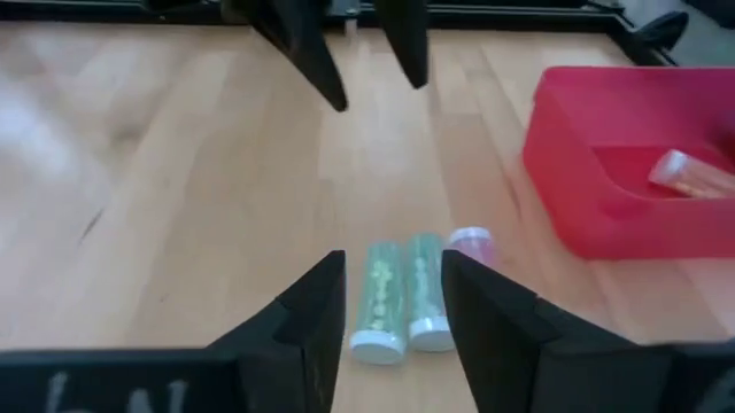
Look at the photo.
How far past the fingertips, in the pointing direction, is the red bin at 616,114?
around 20.2 centimetres
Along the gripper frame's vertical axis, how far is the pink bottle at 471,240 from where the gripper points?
down: 3.9 centimetres
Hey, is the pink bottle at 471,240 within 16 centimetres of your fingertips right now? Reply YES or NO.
YES
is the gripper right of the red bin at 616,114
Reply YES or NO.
NO
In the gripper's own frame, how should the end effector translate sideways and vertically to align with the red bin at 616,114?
right: 18.5 centimetres; up: 2.2 centimetres
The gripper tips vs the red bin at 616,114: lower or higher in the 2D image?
lower
